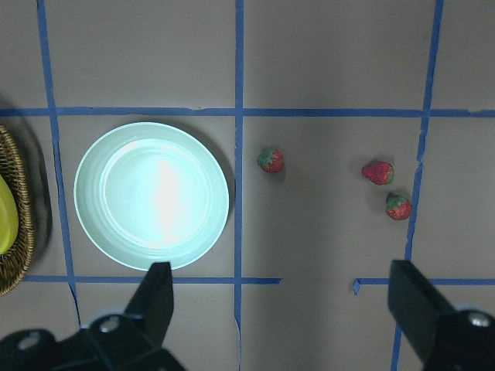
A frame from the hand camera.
Q: If the camera pans right, will the plate seen at <151, 192> drift toward the middle of the frame?
A: no
Q: Would swinging the camera right bring the plate seen at <151, 192> closer to the middle of the image?
A: no
